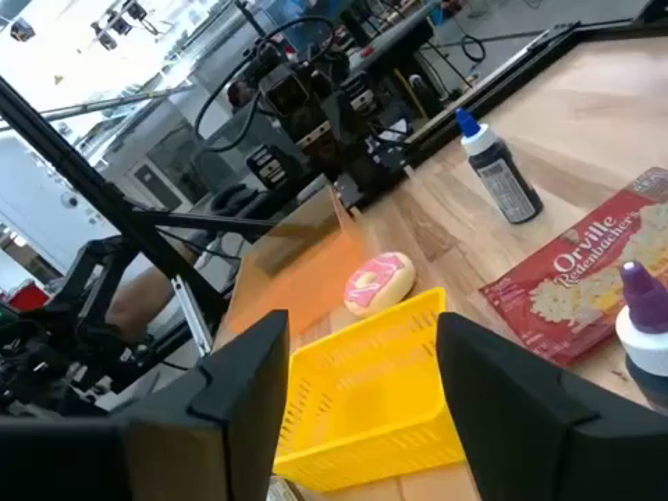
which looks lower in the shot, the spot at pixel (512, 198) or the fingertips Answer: The fingertips
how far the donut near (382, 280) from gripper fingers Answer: 13.8 in
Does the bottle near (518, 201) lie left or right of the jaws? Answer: Right
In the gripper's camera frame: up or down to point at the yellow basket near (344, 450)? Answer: Down
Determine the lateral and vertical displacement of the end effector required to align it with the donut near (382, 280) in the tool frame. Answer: Right: 1.9 in, then down: 5.2 in
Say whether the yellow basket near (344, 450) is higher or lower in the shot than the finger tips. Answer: Lower
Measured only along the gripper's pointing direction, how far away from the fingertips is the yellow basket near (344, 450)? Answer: 4.9 in
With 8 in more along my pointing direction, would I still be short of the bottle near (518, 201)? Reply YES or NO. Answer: YES
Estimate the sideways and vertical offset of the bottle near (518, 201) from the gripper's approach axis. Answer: Right: 6.6 in, then down: 1.8 in
